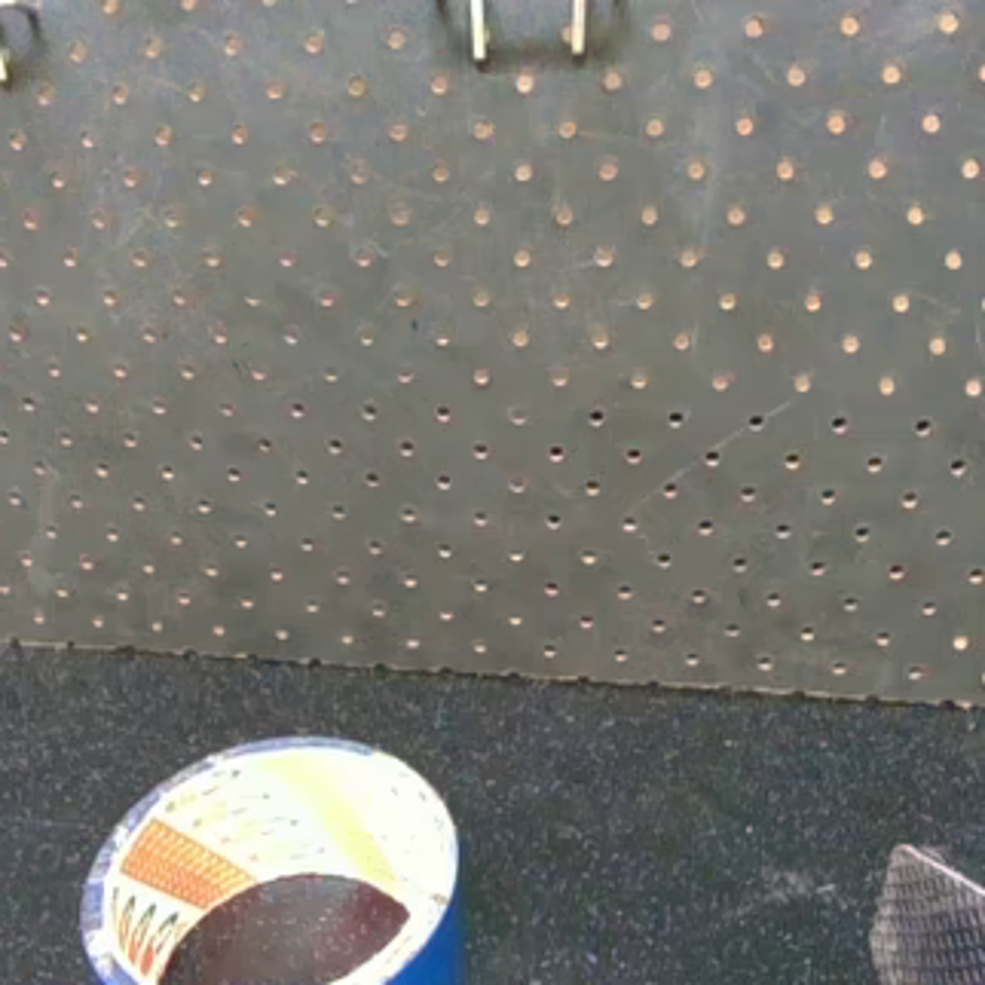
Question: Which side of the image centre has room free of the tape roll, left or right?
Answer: right

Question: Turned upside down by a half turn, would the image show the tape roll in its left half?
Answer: no

